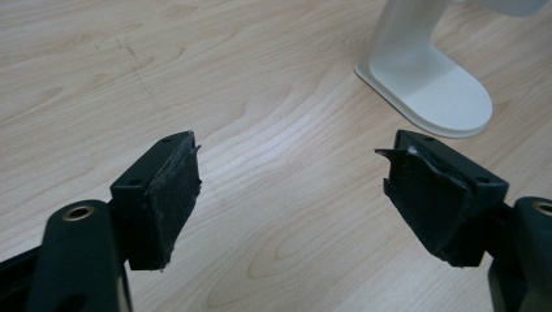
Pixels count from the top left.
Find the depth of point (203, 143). Approximately 0.234 meters.
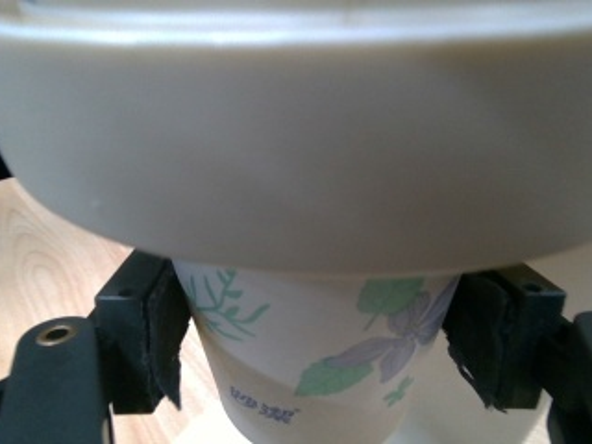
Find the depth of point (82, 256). Approximately 0.295 meters.
